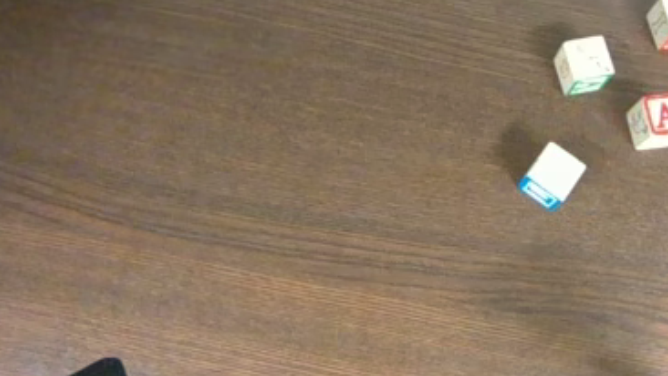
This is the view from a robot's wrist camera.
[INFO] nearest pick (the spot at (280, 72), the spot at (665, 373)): The spot at (665, 373).
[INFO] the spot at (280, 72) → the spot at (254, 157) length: 6.8 centimetres.
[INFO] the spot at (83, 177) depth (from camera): 44.1 centimetres.
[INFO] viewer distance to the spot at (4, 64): 47.0 centimetres.
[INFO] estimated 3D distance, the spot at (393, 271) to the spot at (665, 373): 19.5 centimetres.
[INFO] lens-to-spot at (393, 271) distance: 40.3 centimetres.
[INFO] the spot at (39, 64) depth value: 46.8 centimetres.
